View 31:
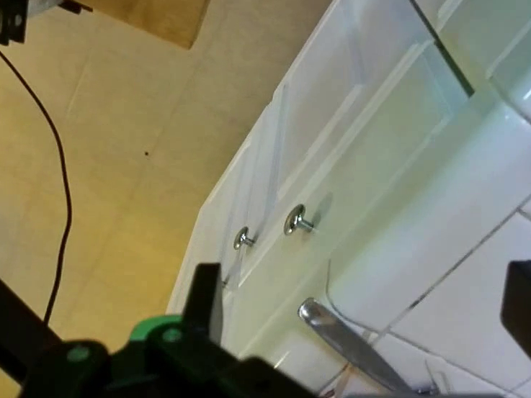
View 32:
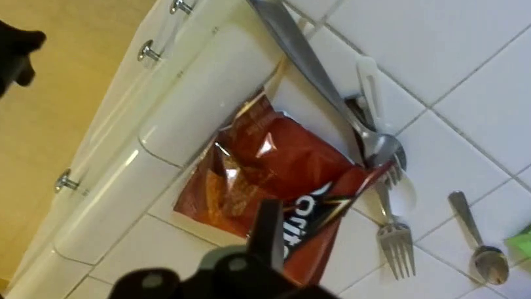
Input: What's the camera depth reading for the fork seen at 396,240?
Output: ~16.7 in.
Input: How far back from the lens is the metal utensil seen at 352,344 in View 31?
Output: ~12.7 in.
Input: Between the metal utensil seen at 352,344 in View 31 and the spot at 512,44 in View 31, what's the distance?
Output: ~7.8 in.
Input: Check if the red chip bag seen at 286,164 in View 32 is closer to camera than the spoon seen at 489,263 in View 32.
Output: Yes.
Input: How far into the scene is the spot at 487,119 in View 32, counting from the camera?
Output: ~13.4 in.
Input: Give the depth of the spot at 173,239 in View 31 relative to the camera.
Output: ~56.5 in.
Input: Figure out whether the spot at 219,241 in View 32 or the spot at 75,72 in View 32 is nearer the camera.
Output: The spot at 219,241 in View 32.
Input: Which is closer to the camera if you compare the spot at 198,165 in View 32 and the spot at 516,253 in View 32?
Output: The spot at 198,165 in View 32.
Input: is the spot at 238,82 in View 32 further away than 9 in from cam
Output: Yes.
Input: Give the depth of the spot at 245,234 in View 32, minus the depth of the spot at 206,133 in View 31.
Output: -36.6 in.
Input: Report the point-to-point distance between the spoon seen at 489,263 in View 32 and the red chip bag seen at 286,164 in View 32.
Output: ~9.9 in.
